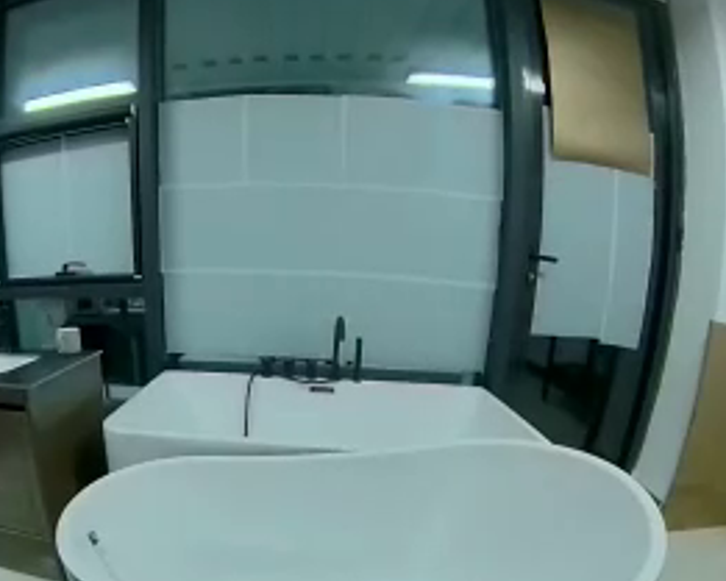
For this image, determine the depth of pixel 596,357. By my estimate, pixel 596,357 is 2.01 m from the camera.
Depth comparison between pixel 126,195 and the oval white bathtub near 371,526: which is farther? Of the pair pixel 126,195 and the oval white bathtub near 371,526, the one farther out is pixel 126,195.
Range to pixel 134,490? Measured from the camera, pixel 134,490 is 0.83 m away.
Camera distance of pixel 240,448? Seen from the camera, pixel 240,448 lies at a depth of 1.03 m.
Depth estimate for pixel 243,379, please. The distance from the camera to pixel 243,379 is 1.66 m.
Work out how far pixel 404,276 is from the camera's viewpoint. The image puts pixel 404,276 at a depth of 1.85 m.
